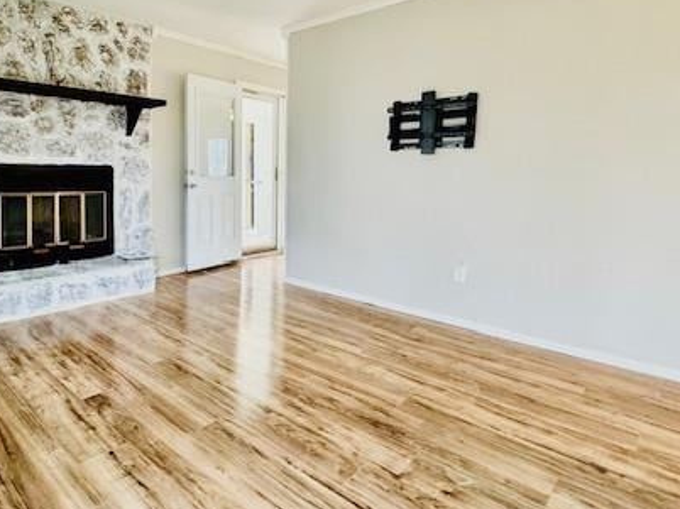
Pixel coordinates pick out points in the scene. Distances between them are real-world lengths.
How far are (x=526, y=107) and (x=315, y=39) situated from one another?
1.94 metres

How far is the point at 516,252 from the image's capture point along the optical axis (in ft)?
10.4

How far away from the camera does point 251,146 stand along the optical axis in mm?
6165

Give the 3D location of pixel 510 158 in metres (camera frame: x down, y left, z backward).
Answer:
(-0.66, -1.09, -3.10)

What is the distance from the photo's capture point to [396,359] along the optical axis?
282 centimetres

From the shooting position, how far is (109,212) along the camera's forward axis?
150 inches

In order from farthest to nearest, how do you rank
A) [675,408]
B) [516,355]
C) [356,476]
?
[516,355] > [675,408] > [356,476]

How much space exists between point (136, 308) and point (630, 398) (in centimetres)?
309

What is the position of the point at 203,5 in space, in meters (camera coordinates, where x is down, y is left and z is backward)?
(-2.06, 1.13, -3.36)

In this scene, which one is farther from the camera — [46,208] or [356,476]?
[46,208]

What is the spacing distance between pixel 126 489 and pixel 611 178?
2.87m

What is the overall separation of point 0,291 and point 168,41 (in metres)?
2.73

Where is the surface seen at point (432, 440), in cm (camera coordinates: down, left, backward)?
(74, -35, -205)

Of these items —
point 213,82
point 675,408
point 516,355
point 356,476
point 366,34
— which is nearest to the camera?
point 356,476

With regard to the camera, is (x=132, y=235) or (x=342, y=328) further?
(x=132, y=235)

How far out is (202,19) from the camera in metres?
3.70

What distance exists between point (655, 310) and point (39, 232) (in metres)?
4.22

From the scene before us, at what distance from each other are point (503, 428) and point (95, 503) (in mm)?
1643

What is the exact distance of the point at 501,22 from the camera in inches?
117

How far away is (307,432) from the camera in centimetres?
200

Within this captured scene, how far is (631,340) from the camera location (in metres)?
2.90

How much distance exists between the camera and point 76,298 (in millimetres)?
3308

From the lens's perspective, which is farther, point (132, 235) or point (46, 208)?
point (132, 235)
